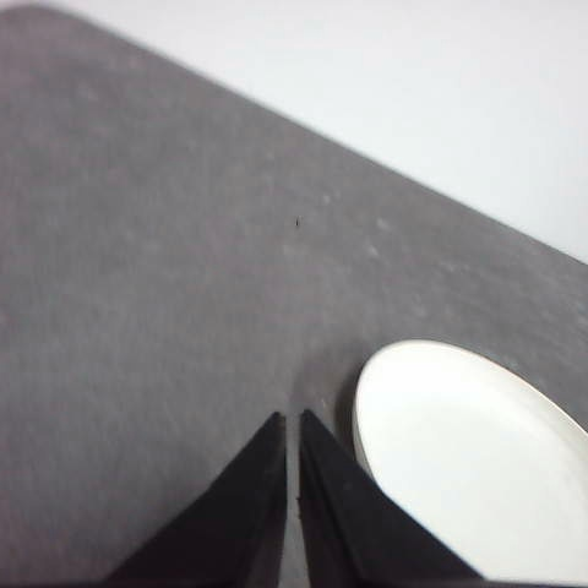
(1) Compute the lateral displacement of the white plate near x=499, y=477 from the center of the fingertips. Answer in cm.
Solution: right by 11.9
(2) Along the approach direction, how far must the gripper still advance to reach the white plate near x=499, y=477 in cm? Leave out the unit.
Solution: 16.4
